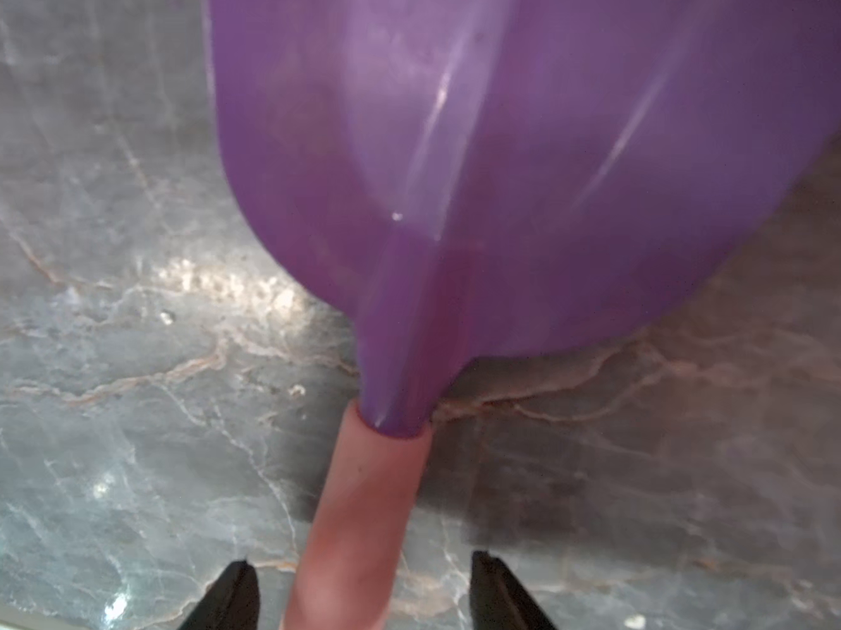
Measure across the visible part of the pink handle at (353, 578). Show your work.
Physical span ≈ 2.0 cm
Edges: (299, 563), (391, 590)
Apparent span = √((391 - 299)² + (590 - 563)²) = 96 px
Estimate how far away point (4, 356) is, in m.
0.102
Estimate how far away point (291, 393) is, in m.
0.094
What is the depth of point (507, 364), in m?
0.083
